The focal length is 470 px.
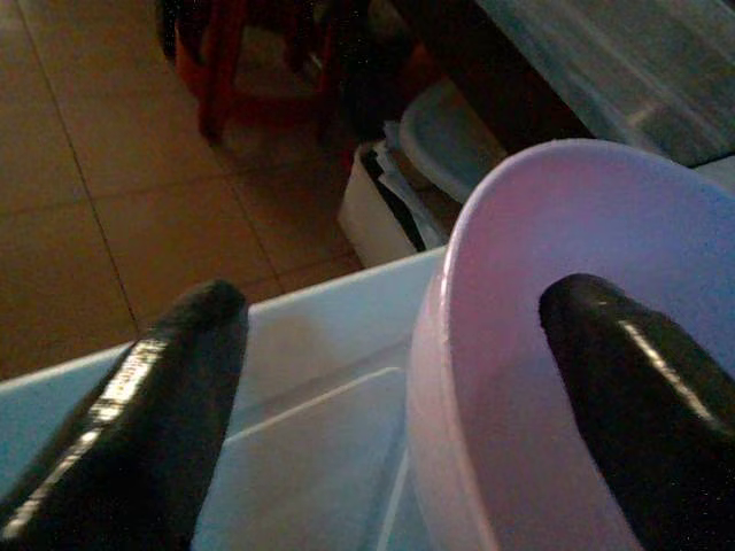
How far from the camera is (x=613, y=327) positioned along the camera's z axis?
0.08 m

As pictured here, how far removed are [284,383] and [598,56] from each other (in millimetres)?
294

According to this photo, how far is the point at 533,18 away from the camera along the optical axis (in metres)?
0.30

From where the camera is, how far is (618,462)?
0.246 feet

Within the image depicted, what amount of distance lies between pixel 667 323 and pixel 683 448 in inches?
0.83

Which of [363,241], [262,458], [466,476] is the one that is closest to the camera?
[466,476]

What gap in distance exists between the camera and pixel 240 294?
0.311 ft

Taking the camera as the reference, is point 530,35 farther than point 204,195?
No

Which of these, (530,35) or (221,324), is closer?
(221,324)

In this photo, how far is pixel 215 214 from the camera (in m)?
0.94

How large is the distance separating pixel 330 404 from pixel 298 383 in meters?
0.01

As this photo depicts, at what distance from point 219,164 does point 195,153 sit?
58 mm

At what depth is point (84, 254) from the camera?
83.8 centimetres

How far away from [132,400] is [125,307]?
849 mm

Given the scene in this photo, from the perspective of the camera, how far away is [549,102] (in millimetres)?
295

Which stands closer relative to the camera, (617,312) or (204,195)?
(617,312)

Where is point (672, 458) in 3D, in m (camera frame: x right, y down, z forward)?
(0.042, 0.026, 0.064)

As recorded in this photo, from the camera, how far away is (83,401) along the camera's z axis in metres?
0.06

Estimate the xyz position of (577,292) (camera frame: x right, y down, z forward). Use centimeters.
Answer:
(4.1, 0.4, 9.0)

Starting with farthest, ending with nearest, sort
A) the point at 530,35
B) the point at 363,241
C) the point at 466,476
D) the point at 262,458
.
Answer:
the point at 363,241
the point at 530,35
the point at 262,458
the point at 466,476

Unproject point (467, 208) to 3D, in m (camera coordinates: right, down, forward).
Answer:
(0.020, -0.012, 0.093)

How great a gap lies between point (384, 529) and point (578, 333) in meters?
0.07

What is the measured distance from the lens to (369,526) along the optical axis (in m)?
0.11
